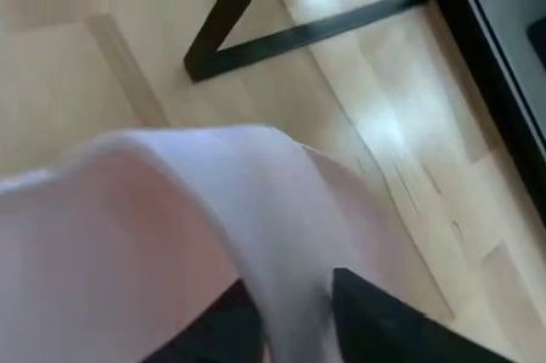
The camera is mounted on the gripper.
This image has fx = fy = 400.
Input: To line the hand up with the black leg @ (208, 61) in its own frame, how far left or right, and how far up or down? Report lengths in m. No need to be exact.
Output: Left: 0.04 meters, then up: 0.06 meters.
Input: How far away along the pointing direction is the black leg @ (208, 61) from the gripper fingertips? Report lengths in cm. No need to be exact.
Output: 11 centimeters.
